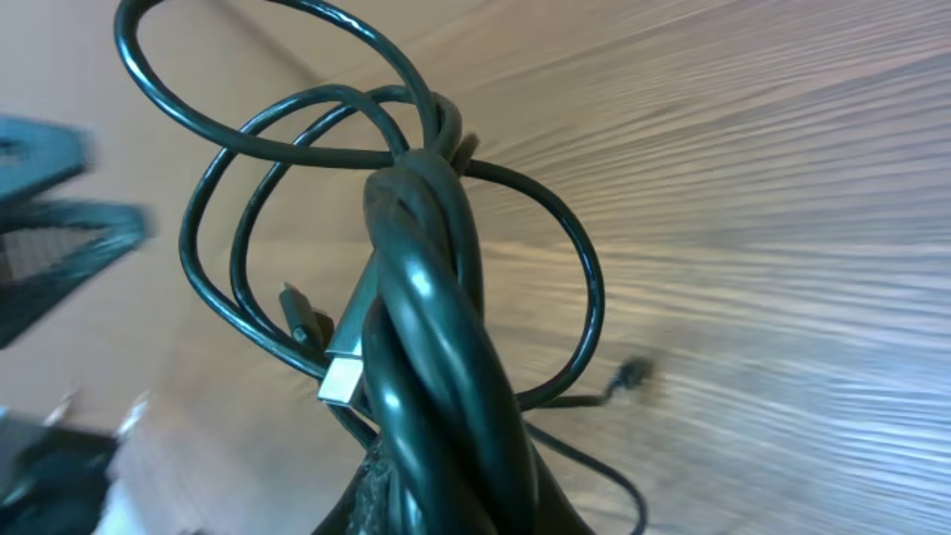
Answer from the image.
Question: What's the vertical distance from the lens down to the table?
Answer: 284 mm

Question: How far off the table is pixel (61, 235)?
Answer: 267 mm

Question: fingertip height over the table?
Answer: 207 mm

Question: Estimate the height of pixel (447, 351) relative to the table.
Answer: 240 mm

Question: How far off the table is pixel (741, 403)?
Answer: 0 mm

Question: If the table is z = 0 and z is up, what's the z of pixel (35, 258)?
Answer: 270 mm

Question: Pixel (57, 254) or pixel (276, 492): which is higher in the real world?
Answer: Pixel (57, 254)

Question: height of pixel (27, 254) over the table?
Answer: 272 mm

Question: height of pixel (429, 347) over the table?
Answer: 241 mm

